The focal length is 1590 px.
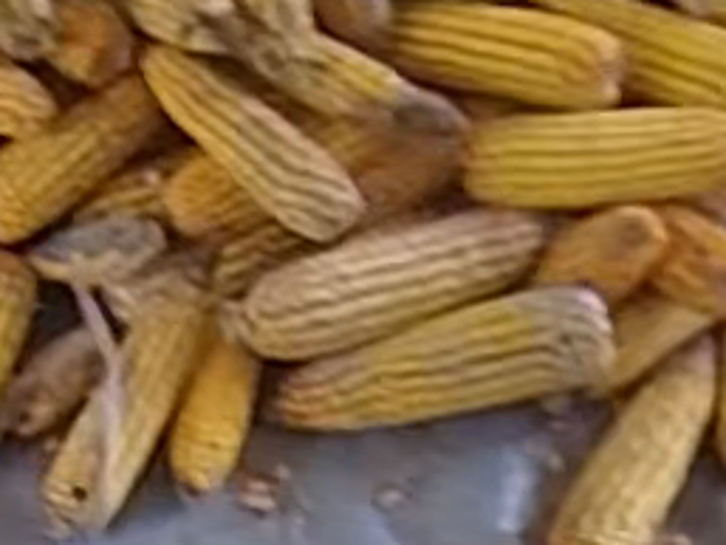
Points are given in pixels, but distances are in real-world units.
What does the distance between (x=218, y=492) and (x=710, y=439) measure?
0.771 feet

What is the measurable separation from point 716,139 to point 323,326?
20.5 centimetres

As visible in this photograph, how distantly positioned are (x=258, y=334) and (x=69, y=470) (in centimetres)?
11.0

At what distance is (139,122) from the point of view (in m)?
0.773

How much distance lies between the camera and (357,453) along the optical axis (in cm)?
78.1

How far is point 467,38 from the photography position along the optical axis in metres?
0.788

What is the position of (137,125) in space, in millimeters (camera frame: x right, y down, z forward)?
(-110, -72, 772)

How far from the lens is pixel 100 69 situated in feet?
2.475

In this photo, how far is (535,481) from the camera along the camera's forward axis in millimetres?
778

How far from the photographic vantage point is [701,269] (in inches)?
29.97

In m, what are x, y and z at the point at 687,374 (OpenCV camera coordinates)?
(0.155, 0.049, 0.788)

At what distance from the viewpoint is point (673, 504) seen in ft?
2.505

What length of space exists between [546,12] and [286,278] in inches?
7.17

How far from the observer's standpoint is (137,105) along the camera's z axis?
76.8cm

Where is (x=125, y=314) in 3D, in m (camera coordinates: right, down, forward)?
(-0.115, 0.021, 0.764)

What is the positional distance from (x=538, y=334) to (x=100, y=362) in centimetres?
20.5

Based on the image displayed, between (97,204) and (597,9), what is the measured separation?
10.34 inches

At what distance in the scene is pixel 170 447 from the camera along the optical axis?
0.739 meters
